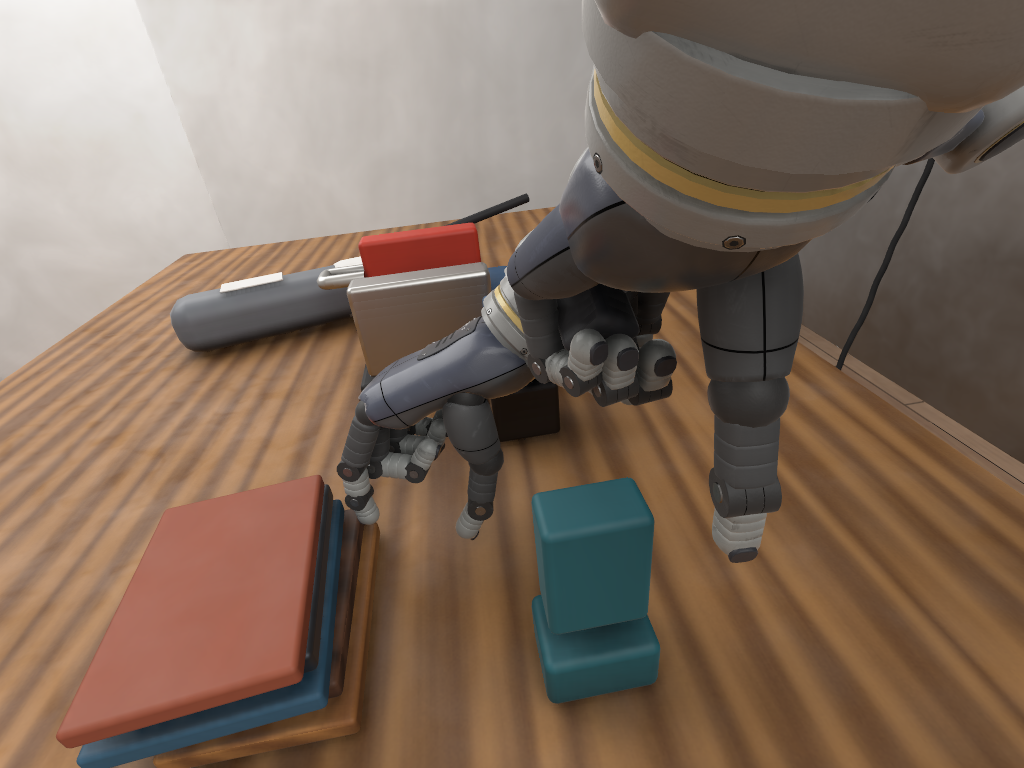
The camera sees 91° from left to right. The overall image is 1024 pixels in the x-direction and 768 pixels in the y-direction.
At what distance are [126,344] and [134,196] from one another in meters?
1.86

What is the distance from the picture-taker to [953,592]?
29.8 centimetres

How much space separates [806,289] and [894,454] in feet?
3.40

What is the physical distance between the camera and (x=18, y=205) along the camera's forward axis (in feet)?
6.83

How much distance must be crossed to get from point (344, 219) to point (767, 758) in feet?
6.98

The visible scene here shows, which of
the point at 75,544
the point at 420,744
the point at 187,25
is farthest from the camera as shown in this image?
the point at 187,25

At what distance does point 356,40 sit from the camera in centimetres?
174.4

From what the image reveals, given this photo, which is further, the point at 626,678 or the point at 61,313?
the point at 61,313

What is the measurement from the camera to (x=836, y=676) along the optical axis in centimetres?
26.4

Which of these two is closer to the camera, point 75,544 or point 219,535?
point 219,535

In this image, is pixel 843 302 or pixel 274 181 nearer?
pixel 843 302

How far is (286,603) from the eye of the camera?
25.7 centimetres

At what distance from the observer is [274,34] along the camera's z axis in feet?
5.59

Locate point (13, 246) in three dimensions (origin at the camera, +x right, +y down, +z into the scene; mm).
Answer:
(-2122, -585, 2154)

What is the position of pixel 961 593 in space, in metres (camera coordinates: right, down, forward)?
(0.264, 0.123, 0.297)

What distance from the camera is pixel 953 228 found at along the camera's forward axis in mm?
888

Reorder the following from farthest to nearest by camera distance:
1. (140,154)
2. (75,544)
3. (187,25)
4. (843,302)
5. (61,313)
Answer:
(61,313)
(140,154)
(187,25)
(843,302)
(75,544)

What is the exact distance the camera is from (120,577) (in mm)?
367

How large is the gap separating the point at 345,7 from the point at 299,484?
76.57 inches

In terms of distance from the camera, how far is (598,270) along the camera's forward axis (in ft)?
0.39

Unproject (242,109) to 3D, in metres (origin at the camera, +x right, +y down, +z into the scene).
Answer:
(-0.956, -0.974, 1.795)

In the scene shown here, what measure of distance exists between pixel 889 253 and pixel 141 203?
8.550 feet

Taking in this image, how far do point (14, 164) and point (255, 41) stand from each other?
1.19m
